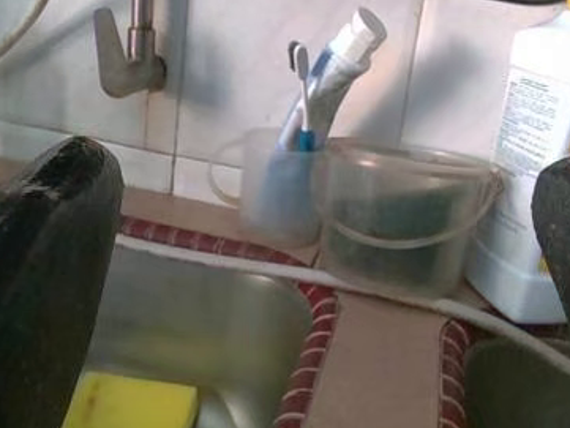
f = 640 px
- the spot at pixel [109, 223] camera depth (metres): 0.10
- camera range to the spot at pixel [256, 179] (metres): 0.49
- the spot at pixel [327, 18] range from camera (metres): 0.49
